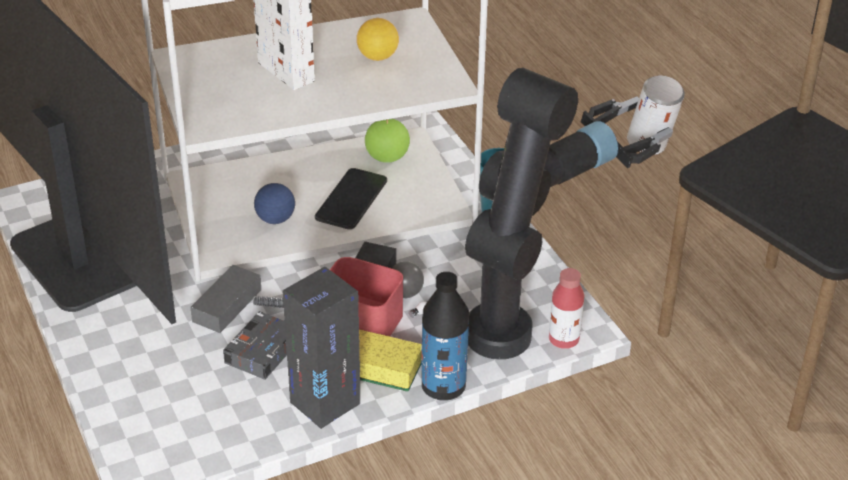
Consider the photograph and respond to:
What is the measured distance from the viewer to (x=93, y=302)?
224.8 cm

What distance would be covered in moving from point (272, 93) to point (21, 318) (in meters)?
1.426

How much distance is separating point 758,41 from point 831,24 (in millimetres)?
1263

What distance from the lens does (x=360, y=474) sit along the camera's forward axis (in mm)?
3064

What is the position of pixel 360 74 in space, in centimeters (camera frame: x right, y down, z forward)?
(-9.9, -25.7, 228.9)

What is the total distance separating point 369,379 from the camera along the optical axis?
2128 millimetres

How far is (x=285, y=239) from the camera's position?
2356 mm

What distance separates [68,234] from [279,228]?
1.096 ft

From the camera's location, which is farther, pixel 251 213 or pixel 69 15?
pixel 69 15

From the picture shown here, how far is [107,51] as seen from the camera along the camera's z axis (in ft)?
14.122

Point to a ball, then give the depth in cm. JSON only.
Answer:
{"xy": [410, 278], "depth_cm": 223.6}

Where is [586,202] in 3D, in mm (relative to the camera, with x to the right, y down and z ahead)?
(417, -96, 3780)

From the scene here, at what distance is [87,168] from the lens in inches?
84.08

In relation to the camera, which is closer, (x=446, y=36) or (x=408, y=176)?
(x=408, y=176)

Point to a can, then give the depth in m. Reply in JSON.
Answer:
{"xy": [656, 109], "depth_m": 2.310}

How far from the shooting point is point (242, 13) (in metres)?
4.478

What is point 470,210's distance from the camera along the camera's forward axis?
95.24 inches

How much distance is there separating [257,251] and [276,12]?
1.262 ft

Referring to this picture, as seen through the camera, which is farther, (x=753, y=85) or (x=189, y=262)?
(x=753, y=85)
